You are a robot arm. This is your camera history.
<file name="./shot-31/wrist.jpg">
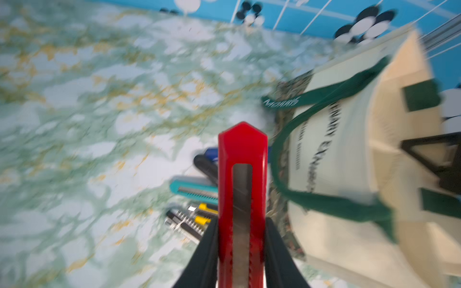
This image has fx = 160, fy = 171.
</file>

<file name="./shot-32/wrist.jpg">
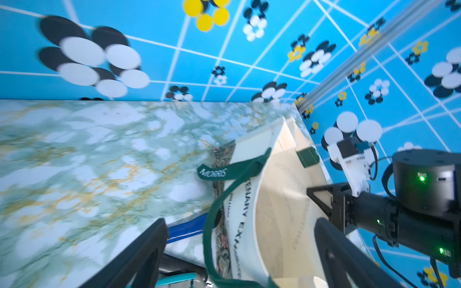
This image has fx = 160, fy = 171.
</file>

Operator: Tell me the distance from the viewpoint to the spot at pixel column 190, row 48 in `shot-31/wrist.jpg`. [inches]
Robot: 14.1 inches
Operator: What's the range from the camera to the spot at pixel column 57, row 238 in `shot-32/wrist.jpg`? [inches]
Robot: 10.3 inches
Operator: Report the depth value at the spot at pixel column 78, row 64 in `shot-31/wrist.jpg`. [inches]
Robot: 11.6 inches
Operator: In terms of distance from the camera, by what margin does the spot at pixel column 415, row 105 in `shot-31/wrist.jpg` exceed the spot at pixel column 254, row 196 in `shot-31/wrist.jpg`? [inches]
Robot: 6.8 inches
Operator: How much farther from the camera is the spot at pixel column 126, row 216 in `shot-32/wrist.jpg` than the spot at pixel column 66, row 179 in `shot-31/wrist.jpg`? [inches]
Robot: 2.2 inches
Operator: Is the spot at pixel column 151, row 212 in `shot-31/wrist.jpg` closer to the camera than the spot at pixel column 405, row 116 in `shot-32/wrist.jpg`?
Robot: Yes
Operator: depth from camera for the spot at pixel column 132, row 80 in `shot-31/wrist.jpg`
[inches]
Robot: 12.3 inches
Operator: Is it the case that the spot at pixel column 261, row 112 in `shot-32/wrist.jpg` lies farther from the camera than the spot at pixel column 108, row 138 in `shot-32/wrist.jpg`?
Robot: Yes
